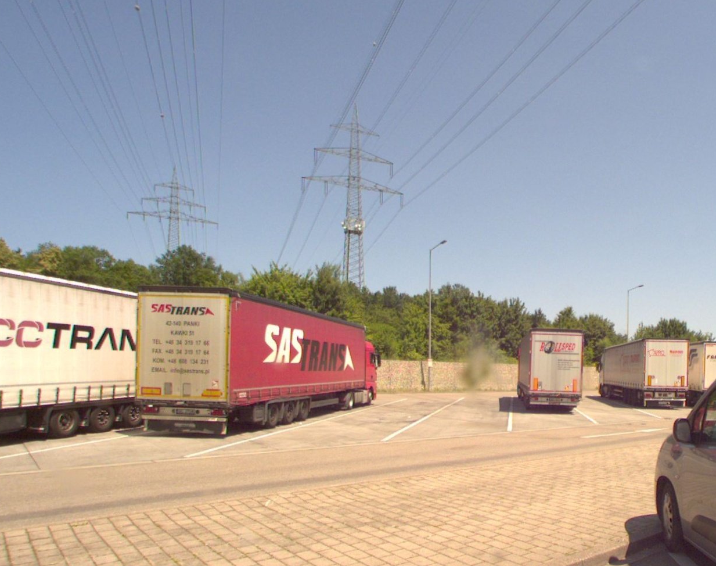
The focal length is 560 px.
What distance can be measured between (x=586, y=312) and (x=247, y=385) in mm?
61220

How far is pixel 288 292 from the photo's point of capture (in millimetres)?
46305

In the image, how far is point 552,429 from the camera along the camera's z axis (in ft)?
58.9

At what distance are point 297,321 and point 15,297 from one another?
7.71m

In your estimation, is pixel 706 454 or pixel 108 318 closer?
pixel 706 454

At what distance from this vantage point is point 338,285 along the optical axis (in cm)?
4774

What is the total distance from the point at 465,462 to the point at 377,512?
451 cm

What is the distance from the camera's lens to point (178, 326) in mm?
16771

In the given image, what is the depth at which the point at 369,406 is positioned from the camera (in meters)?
29.4

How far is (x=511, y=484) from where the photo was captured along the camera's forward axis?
717cm

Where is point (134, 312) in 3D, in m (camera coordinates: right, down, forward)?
(-5.58, 0.90, 16.87)

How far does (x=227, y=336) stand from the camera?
53.3 feet

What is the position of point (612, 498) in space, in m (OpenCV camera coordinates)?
(3.04, 2.53, 6.04)

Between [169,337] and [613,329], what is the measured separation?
64.0 m

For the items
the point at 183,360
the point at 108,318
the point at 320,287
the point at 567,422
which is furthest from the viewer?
the point at 320,287

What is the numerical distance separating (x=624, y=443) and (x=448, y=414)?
473 inches

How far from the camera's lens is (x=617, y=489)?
21.7 ft

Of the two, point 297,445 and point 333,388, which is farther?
point 333,388

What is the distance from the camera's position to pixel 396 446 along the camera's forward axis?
46.1 ft

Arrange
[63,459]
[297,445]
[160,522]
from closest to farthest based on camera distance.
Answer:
[160,522], [63,459], [297,445]

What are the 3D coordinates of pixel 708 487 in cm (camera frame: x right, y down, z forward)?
(256, 145, 353)

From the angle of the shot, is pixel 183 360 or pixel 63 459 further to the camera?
pixel 183 360

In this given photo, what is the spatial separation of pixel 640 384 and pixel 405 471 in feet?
82.8
